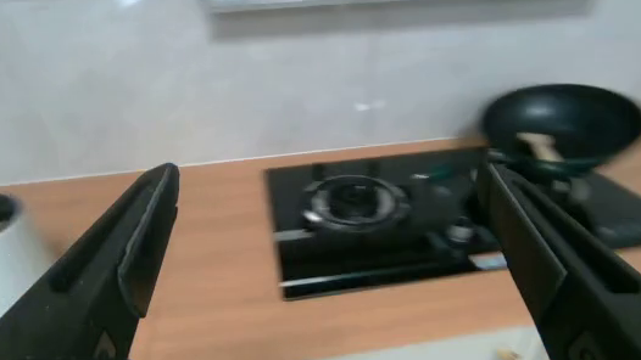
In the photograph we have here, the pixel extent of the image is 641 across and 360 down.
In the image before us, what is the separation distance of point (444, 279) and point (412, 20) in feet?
1.876

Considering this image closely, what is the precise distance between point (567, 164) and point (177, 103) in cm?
77.4

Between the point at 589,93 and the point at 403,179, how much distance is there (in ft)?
1.402

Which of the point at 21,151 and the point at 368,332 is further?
the point at 21,151

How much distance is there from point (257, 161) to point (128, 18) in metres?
0.412

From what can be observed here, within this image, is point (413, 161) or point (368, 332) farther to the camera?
point (413, 161)

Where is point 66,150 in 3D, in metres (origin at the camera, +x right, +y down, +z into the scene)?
(-0.593, -0.070, 0.894)

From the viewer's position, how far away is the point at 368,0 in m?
0.777

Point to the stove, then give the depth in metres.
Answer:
[424,228], 0.735 metres

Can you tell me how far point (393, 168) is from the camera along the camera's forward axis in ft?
2.992

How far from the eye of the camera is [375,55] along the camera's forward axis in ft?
2.997

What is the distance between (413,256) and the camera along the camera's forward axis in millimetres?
673

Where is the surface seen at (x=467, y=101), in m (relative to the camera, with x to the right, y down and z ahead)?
(0.371, -0.199, 1.026)

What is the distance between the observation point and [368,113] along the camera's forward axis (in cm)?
98.9

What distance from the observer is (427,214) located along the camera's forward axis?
2.527 feet

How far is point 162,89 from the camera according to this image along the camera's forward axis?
0.861 meters

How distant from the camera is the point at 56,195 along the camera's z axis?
0.859 metres
